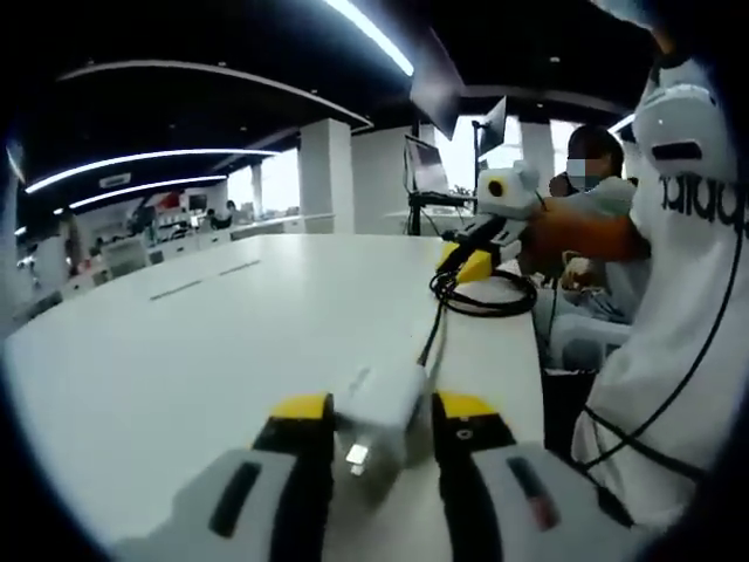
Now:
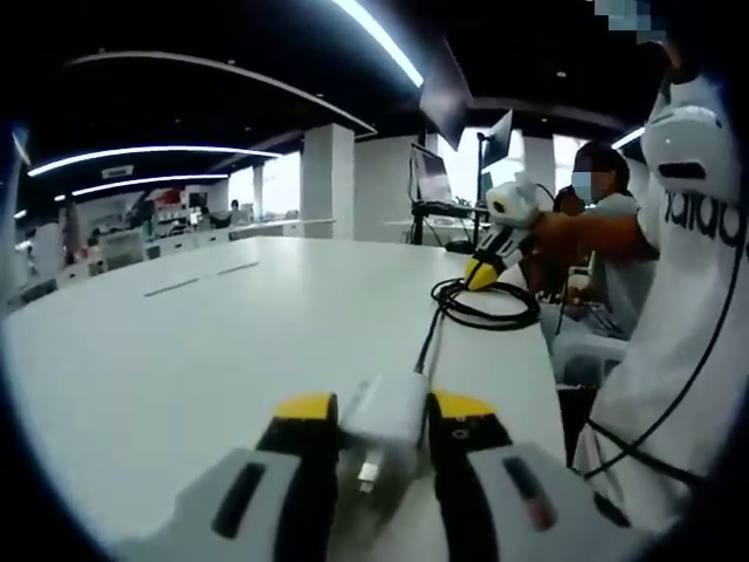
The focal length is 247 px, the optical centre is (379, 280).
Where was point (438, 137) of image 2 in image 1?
[432, 127]
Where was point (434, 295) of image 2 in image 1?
[432, 286]
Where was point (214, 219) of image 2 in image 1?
[215, 220]
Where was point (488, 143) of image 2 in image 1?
[484, 131]
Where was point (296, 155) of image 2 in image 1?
[293, 151]
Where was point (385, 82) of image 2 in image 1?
[378, 75]
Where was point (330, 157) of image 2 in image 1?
[327, 152]
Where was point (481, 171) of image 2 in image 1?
[478, 159]
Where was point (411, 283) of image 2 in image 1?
[409, 275]
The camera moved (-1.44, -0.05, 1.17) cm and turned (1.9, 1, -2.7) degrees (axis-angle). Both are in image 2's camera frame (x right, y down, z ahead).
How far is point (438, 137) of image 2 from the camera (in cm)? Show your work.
Same point in image 1: (432, 127)
Lens distortion: too large to triangulate
Depth by eye ~ 431.5 cm
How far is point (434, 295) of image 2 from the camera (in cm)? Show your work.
Same point in image 1: (432, 286)
Lens distortion: small
With the camera's turn undone = (432, 286) rotated by (-1.9, -1, 2.7) degrees = (427, 297)
Shift in x = 427 - 434 = -7 px, too small to triangulate
Depth by eye ~ 33.7 cm
